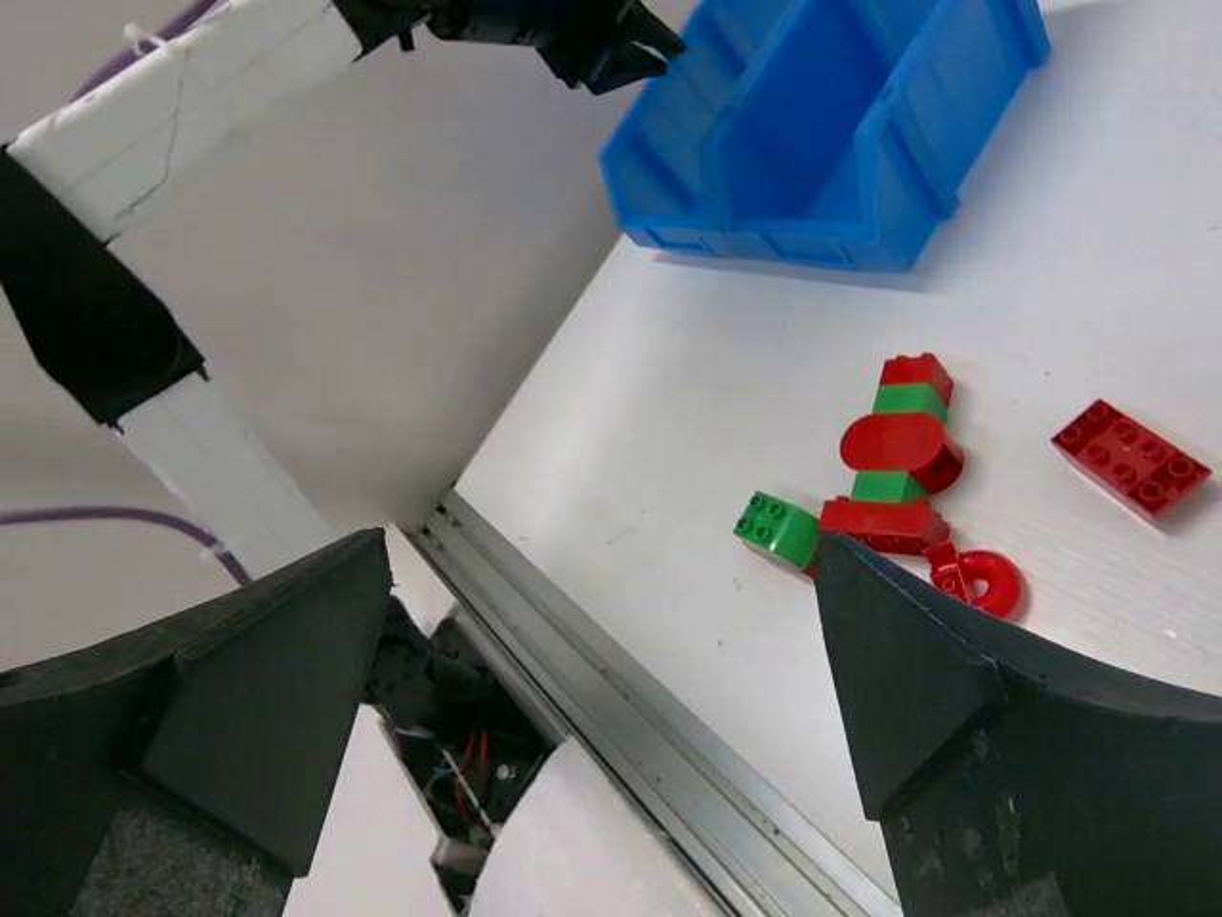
[request] Seen from the camera, does reaching the tiny red lego at pixel (x=1127, y=457) from its right put the hand between the tiny green lego at pixel (x=774, y=526) and the tiny red lego at pixel (x=1127, y=457)?
[reply] No.
[request] If the tiny red lego at pixel (x=1127, y=457) and the tiny green lego at pixel (x=774, y=526) were swept rightward together in the camera's view, which of the tiny red lego at pixel (x=1127, y=457) or the tiny green lego at pixel (x=774, y=526) would be at the back, liable to be bumped from behind?
[reply] The tiny green lego.
